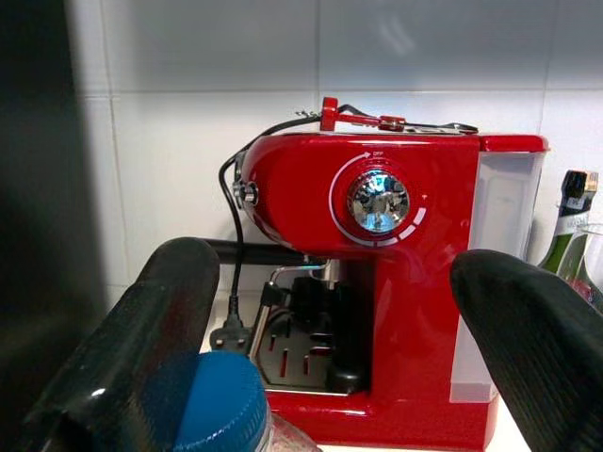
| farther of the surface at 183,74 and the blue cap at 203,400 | the surface at 183,74 |
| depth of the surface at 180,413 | 2.8 inches |
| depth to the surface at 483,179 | 11.0 inches |
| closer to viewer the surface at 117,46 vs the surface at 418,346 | the surface at 418,346 |
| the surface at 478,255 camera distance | 3.8 inches |
